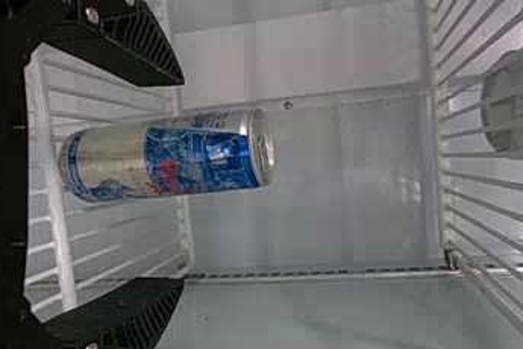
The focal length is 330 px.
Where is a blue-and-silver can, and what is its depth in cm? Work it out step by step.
Location: (200, 154)
Opposite edges: (59, 168), (272, 146)
Size in pixels = sqrt((272 - 59)**2 + (168 - 146)**2) = 214 px
Actual size ~ 14.0 cm
Distance from the camera = focal length * actual size / size in pixels = 330 * 14.0 / 214 = 21.6 cm
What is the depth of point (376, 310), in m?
0.257
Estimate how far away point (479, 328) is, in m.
0.219
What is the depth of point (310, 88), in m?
0.349
